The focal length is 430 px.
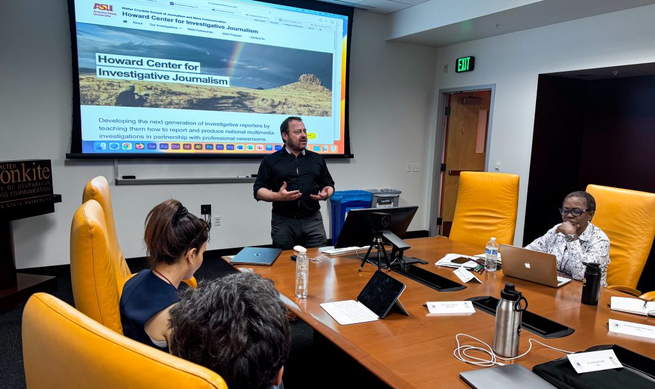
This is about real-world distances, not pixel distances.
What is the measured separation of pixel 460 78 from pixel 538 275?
3.89 m

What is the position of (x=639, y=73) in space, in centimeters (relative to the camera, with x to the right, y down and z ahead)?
(311, -121, 428)

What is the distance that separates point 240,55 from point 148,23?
0.92 m

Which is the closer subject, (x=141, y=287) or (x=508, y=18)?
(x=141, y=287)

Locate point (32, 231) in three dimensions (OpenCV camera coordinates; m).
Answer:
(-2.69, 0.34, 3.92)

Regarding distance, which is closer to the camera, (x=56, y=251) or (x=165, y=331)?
(x=165, y=331)

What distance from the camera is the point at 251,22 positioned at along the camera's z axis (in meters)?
4.53

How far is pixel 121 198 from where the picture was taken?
167 inches

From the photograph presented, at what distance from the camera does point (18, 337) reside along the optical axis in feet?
9.27

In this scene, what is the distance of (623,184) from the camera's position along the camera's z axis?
4629 millimetres

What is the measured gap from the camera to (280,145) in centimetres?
484

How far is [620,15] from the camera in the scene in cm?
381

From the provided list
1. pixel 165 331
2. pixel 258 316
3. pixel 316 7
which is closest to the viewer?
pixel 258 316

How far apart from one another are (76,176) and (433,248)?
10.9ft

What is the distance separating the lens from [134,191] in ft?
14.0

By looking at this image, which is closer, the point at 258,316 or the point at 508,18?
the point at 258,316

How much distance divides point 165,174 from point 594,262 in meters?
3.76

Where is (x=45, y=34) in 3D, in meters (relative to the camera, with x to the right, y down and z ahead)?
(-2.51, -1.42, 3.81)

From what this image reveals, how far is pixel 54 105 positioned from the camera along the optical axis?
3.90m

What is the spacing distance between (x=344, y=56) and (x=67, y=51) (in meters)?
2.85

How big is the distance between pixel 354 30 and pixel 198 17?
190cm

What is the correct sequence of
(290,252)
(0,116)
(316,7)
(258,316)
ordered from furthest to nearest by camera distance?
1. (316,7)
2. (0,116)
3. (290,252)
4. (258,316)

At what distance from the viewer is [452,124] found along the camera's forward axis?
581cm
